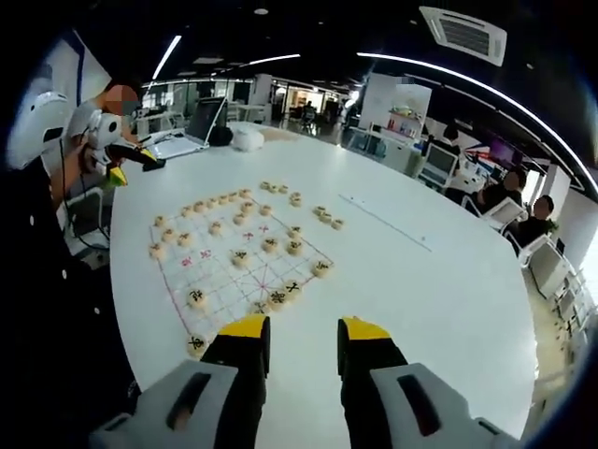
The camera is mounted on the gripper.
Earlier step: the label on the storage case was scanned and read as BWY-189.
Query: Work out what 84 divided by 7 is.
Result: 84 divided by 7 is 12.
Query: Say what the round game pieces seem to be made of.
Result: They seem to be made of wood.
Query: Can you tell how far the thin strip located at (382, 220) is from the camera?
Result: 48 centimetres
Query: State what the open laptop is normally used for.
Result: It is normally used for computing tasks such as typing, browsing and running programs.
Query: So is the point located at (220, 271) further from the camera than 40 centimetres, would you say? Reply YES or NO.
Result: NO
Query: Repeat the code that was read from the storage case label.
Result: The code read from the label was BWY-189.
Query: Determine whether pixel (305, 116) or pixel (304, 345) is closer to the camera.
Result: Pixel (304, 345)
Query: Estimate how far from the lens the laptop located at (192, 130) is.
Result: 84 centimetres
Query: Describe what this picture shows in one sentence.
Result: A gripper with yellow-tipped fingers is held over a white table with a board game laid out on it, in an office where several people are seated.
